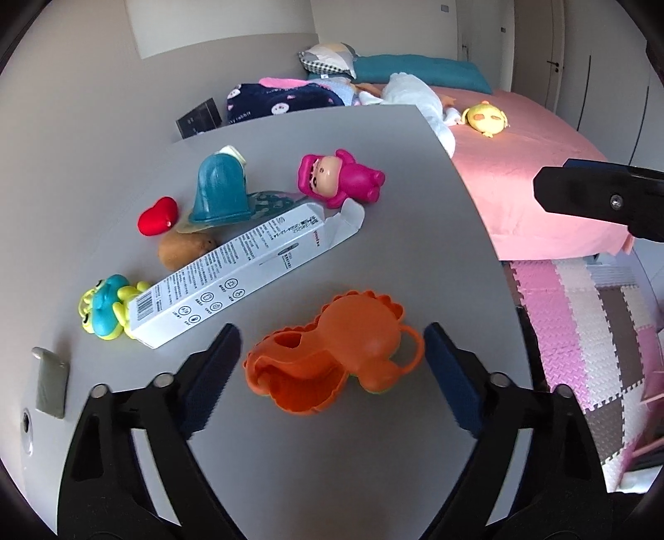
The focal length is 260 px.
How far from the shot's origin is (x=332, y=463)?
0.292ft

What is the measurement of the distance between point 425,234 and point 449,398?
0.383 ft

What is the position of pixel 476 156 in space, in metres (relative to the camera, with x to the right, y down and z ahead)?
(0.494, -0.377, 0.728)

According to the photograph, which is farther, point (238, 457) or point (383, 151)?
point (383, 151)

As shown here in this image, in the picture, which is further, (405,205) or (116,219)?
(116,219)

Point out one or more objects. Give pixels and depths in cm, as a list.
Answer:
- long white cardboard box [245, 270]: 13.7 cm
- orange toy [336, 366]: 9.9 cm

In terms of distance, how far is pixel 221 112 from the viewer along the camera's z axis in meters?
0.578

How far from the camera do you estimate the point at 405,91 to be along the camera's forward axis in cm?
86.1

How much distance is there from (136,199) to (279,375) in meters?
0.344

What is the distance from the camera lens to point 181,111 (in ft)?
1.405

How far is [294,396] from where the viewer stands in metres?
0.097

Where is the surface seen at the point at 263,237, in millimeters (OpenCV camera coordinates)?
(-41, -17, 146)

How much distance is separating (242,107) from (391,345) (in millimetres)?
659

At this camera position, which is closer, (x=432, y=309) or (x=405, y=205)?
(x=432, y=309)

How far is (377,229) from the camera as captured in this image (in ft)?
0.576

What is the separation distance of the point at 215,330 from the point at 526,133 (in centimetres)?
142.6

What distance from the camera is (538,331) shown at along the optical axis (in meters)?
0.755

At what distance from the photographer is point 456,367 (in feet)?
0.249
